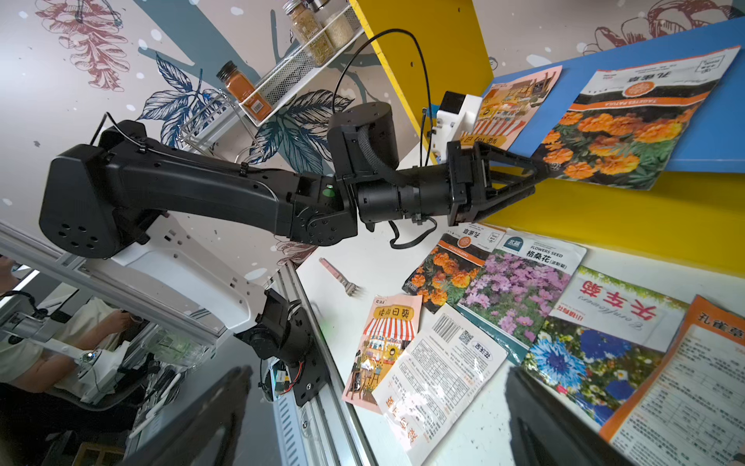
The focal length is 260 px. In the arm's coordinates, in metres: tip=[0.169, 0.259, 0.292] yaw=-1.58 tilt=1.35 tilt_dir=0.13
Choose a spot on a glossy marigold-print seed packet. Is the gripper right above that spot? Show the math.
Glossy marigold-print seed packet: pixel (611, 141)
Spot straight below the gripper: below the image
Gap right in the image: about 0.199 m
Gap up in the image: about 0.217 m
Image right, in the arm's axes = (cos(yaw), sin(yaw)) = (cos(-1.58), sin(-1.58)) = (-0.009, -1.000)
Image up, in the arm's axes = (-sin(yaw), cos(yaw)) = (1.000, -0.009)
Move = gap right * image right + gap up * image up = 0.199 * (-0.009, -1.000) + 0.217 * (1.000, -0.009) = (0.215, -0.201) m
Goal = tip + move = (0.169, 0.259) + (0.215, -0.201) = (0.384, 0.058) m
Distance to move = sqrt(0.215^2 + (-0.201)^2) = 0.294 m
Lined up (within 0.02 m)? 0.294 >= 0.02, so no
